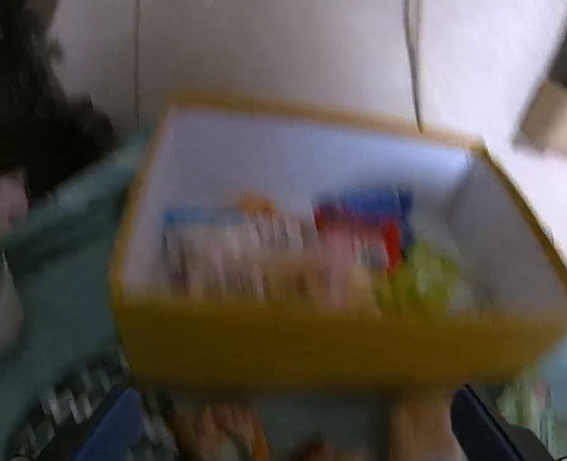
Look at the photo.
Let me check the distance from point [429, 196] to the yellow box located at [332, 344]. [millimeters] No need to be exact.
280 mm
What is the distance between the camera and the yellow box located at [332, 344]? [millimeters] No need to be exact.
203 mm
ok so point [34, 179] and point [429, 196], which one is further away from the camera in this shot
Point [429, 196]
Who is nearer to the camera, point [234, 305] or point [346, 124]?
Point [234, 305]
